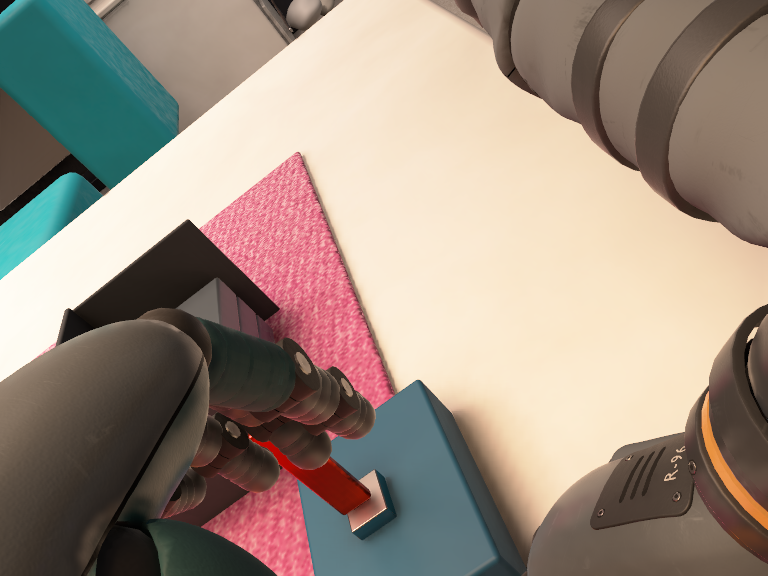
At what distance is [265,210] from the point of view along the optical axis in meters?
0.856

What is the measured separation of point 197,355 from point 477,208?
501mm

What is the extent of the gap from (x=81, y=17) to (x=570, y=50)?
2.938m

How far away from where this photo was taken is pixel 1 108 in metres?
3.907

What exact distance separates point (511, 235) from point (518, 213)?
24 millimetres

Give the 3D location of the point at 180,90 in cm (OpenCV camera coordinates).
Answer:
(-94.4, -91.6, 338.8)

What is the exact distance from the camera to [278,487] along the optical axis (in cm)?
51.2

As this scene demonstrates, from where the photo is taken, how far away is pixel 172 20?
3232 millimetres

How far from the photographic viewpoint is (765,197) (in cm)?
15.6

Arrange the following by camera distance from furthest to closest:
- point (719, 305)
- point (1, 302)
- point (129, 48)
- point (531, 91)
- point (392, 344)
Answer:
point (129, 48) > point (1, 302) > point (392, 344) > point (719, 305) > point (531, 91)

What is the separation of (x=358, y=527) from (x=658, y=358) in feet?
0.621

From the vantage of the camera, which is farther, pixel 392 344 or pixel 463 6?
pixel 392 344

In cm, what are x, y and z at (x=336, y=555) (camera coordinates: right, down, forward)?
(-2.6, 14.5, 39.5)

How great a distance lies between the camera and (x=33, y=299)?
3.937 feet

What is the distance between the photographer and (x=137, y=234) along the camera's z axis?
3.630 feet

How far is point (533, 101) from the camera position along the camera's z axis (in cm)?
67.7

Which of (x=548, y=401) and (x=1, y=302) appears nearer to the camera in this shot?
(x=548, y=401)

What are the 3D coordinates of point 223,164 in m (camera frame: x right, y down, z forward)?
(-0.239, -0.184, 1.088)

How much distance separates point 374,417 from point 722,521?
3.78 inches

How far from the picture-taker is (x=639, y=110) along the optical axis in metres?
0.193

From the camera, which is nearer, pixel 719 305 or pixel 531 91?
pixel 531 91

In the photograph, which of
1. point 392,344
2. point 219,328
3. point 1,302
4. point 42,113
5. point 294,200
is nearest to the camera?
point 219,328

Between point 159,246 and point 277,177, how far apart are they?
30.6 centimetres
